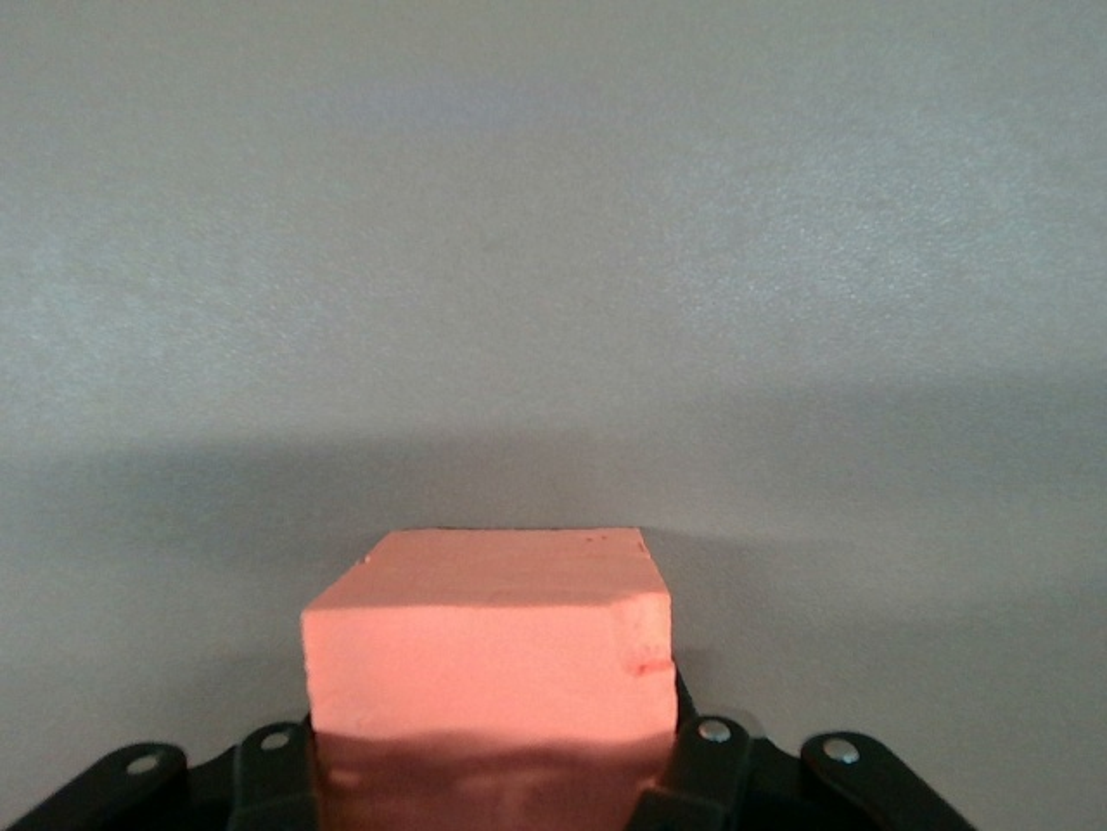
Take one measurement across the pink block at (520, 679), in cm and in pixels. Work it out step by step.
Physical size ≈ 6.0 cm
Edges: (309, 682), (674, 678)
Size in pixels = √((674 - 309)² + (682 - 678)²) = 365 px
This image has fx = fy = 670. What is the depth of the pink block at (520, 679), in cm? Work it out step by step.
Distance = focal length · physical size / size in pixels = 670 · 6.0 / 365 = 11.0 cm
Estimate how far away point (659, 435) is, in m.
0.17
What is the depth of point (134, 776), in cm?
10.0
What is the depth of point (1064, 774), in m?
0.17
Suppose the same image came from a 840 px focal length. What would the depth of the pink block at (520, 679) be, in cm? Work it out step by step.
Distance = focal length · physical size / size in pixels = 840 · 6.0 / 365 = 13.8 cm
